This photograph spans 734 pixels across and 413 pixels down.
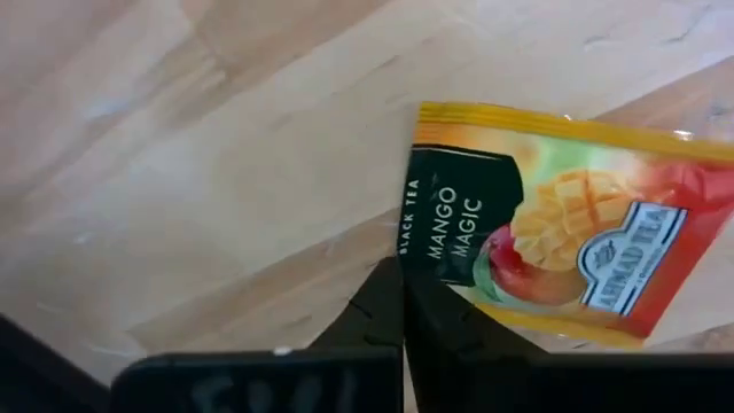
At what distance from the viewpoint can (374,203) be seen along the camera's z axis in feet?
0.336

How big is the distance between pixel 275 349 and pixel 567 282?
0.327ft

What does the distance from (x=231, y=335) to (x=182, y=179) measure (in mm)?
61

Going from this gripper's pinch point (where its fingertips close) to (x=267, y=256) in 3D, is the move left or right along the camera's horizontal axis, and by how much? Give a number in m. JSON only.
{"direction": "left", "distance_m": 0.041}

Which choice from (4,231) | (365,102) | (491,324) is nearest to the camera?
(491,324)

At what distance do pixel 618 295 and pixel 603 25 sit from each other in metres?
0.076

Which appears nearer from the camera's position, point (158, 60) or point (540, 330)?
point (158, 60)

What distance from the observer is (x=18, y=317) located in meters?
0.130

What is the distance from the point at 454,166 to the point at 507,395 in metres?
0.060

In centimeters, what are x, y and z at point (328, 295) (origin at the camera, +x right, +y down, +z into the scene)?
(-1.3, 2.7, 12.0)

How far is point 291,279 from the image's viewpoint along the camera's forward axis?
117mm

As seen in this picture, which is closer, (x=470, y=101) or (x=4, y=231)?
(x=470, y=101)

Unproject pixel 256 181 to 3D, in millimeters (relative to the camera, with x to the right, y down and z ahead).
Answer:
(-31, -8, 100)

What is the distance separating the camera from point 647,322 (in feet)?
0.375

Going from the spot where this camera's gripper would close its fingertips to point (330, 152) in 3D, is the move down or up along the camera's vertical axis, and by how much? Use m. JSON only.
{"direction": "up", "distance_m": 0.034}

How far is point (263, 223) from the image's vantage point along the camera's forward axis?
10.7cm

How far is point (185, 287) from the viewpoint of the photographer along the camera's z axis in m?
0.121

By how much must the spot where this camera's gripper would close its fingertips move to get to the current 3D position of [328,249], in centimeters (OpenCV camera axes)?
(-2.3, -0.7, 0.2)

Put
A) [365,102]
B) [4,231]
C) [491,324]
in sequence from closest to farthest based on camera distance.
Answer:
[491,324] < [365,102] < [4,231]

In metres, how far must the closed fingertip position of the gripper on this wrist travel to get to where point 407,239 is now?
0.012

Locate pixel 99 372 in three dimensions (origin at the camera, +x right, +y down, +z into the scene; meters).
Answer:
(-0.107, 0.064, 0.144)

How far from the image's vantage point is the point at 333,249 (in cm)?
11.1

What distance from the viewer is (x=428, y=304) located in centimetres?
7.7

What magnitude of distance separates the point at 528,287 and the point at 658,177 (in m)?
0.044

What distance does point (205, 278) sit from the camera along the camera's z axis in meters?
0.119

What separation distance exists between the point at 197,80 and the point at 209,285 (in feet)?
0.213

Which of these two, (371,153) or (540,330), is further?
(540,330)
